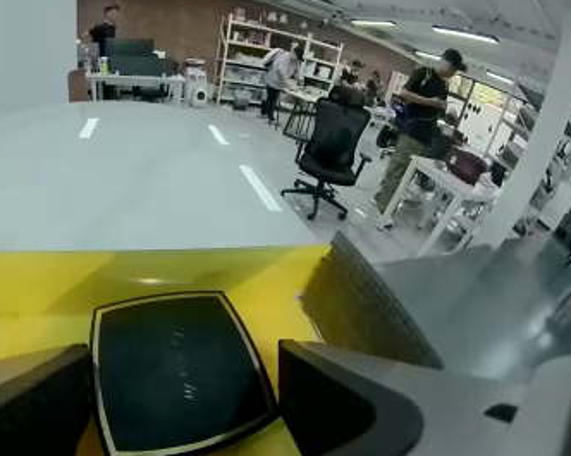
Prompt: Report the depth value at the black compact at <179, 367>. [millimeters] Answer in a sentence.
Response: The black compact at <179, 367> sits 91 millimeters from the camera.

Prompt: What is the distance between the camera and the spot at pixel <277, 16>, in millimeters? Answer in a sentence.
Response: The estimated depth of the spot at pixel <277, 16> from the camera is 4577 millimeters.

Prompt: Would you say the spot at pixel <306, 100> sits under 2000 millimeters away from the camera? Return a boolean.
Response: false

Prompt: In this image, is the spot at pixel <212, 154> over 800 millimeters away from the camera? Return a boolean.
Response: false

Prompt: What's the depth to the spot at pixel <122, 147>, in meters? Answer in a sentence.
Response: The spot at pixel <122, 147> sits 0.264 meters from the camera.

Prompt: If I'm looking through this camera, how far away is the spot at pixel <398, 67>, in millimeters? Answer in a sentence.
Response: Along the camera's viewing axis, the spot at pixel <398, 67> is 6031 millimeters out.

